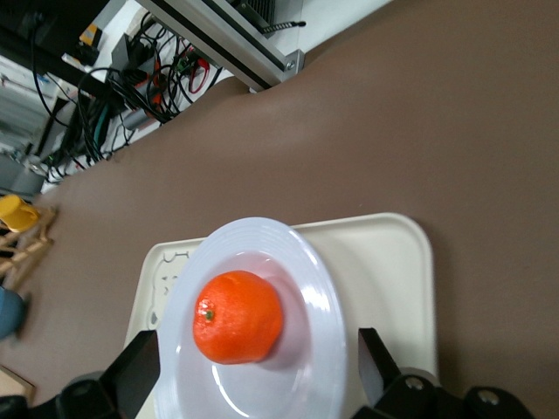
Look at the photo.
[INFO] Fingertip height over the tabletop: 11 centimetres
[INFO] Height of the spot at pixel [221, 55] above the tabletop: 7 centimetres
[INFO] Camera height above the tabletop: 23 centimetres
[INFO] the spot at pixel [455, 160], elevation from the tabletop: 0 centimetres
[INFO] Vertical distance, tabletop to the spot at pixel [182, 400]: 3 centimetres
